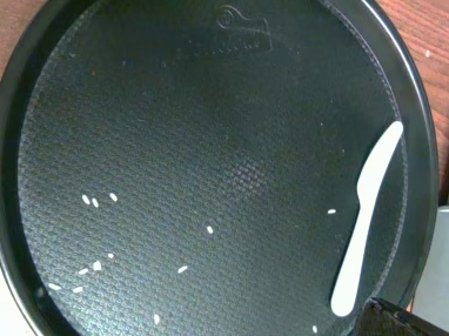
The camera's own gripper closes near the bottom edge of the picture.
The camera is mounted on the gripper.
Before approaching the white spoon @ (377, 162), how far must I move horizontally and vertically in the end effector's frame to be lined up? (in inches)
6.8 in right / 2.2 in down

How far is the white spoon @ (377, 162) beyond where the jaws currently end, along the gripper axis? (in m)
0.234 m

